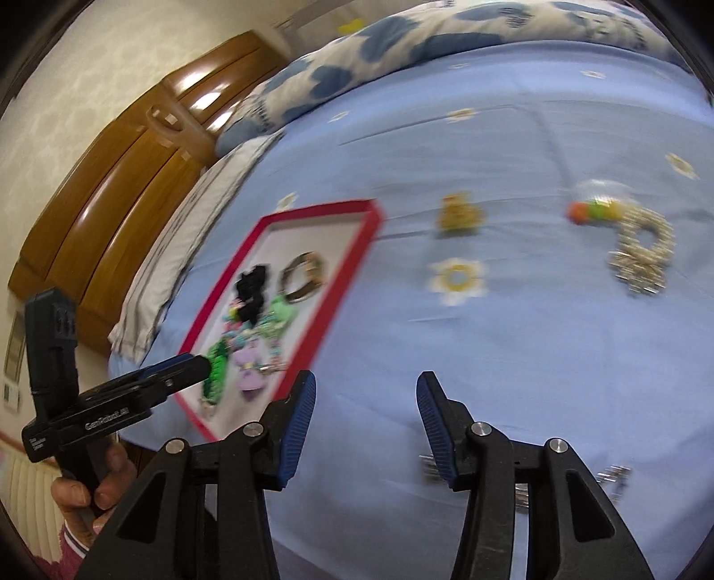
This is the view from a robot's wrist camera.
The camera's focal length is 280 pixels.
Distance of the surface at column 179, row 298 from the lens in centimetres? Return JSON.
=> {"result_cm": 48.8}
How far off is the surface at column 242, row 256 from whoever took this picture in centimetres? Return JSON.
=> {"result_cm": 37.2}
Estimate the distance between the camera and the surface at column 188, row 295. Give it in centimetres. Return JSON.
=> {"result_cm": 46.7}
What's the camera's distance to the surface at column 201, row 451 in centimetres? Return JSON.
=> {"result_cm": 6.8}
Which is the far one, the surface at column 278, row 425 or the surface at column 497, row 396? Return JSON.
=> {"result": "surface at column 497, row 396"}
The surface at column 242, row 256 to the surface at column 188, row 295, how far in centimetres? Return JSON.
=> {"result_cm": 20.2}
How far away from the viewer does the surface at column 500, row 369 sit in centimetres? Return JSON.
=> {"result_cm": 15.4}
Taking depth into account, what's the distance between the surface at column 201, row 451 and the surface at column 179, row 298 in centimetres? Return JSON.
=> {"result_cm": 54.1}
